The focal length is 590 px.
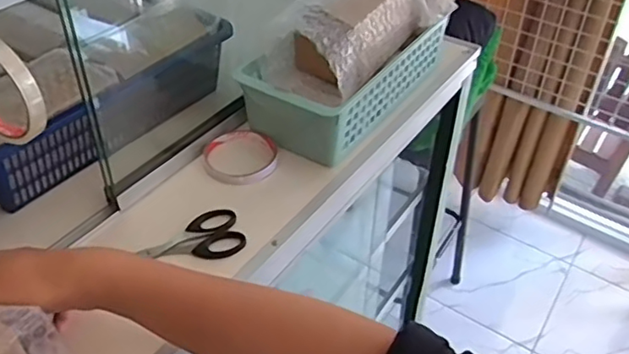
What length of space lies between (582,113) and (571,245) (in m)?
0.587

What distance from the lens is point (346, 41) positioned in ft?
1.933

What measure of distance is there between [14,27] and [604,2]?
56.61 inches

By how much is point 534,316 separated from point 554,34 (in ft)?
2.820

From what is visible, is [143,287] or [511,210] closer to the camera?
[143,287]

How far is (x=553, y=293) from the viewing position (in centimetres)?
193.6

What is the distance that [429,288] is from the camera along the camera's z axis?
179.5cm

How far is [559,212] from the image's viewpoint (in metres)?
2.129

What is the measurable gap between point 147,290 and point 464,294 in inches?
60.73

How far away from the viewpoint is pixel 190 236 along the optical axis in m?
0.559

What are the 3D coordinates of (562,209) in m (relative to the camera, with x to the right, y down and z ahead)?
(0.896, 0.119, 2.132)

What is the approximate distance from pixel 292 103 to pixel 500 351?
133.2cm

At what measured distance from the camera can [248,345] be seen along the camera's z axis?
43.5 centimetres

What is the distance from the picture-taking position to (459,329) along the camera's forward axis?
177.1 centimetres

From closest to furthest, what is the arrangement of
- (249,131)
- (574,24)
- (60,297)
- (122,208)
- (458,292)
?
(60,297) < (122,208) < (249,131) < (574,24) < (458,292)

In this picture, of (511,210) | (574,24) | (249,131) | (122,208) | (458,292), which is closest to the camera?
(122,208)

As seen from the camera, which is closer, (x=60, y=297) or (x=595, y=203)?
(x=60, y=297)

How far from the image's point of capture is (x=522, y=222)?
206.4 cm

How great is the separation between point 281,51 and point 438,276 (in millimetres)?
1313

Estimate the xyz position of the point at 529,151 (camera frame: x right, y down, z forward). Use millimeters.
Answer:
(685, -81, 1875)

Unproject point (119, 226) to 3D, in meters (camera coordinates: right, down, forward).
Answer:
(-0.188, 0.048, 0.571)

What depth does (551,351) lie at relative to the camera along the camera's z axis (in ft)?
5.554

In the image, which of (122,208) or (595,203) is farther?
(595,203)
